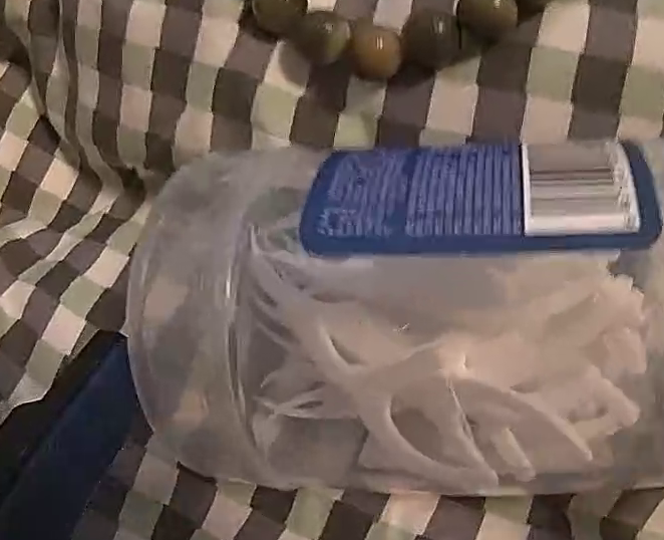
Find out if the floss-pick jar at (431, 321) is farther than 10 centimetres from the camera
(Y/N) N
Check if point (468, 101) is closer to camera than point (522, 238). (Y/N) N
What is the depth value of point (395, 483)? Roughly 8.7 centimetres
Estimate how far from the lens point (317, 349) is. Roughly 8.2 centimetres
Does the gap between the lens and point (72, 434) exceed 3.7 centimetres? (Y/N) Y
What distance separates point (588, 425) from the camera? Roughly 7.5 centimetres
